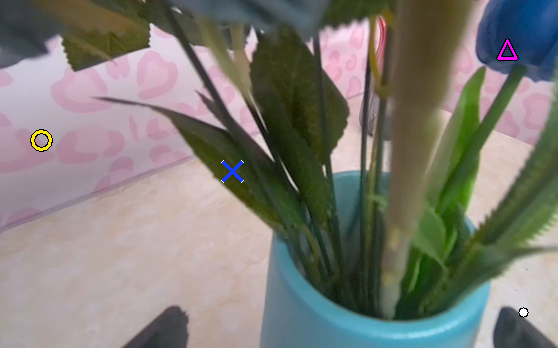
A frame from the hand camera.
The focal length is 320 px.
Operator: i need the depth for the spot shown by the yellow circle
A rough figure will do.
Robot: The camera is separated from the spot shown by the yellow circle by 450 mm.
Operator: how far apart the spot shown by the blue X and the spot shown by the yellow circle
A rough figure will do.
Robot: Straight-line distance, the spot shown by the blue X to the spot shown by the yellow circle: 445 mm.
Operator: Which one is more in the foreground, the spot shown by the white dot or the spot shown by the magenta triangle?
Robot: Between the spot shown by the white dot and the spot shown by the magenta triangle, the one more in the foreground is the spot shown by the magenta triangle.
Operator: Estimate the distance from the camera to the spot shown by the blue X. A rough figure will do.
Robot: Relative to the camera, the spot shown by the blue X sits at a depth of 100 mm.
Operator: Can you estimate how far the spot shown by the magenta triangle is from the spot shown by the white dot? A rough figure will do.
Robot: The 3D distance between the spot shown by the white dot and the spot shown by the magenta triangle comes to 320 mm.
